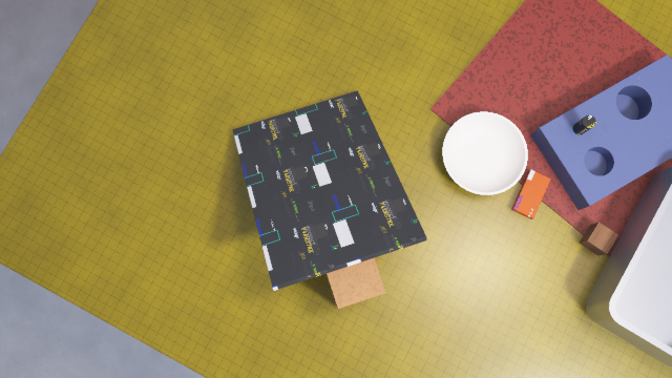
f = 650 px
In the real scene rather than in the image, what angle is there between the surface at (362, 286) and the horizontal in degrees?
0
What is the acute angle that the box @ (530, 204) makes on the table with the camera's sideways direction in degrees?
64
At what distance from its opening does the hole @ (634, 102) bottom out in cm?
4
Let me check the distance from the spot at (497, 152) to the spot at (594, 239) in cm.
16
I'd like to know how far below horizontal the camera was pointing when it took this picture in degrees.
80
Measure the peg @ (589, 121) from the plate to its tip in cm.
3
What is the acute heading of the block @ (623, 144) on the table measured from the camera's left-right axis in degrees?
30
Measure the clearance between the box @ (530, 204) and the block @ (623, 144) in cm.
1
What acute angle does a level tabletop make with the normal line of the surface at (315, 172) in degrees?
59
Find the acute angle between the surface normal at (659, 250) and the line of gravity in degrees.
0
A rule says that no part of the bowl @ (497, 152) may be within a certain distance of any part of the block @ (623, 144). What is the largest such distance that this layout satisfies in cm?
2
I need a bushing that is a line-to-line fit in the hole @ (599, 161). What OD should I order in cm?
4
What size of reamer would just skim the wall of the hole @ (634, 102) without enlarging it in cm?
4
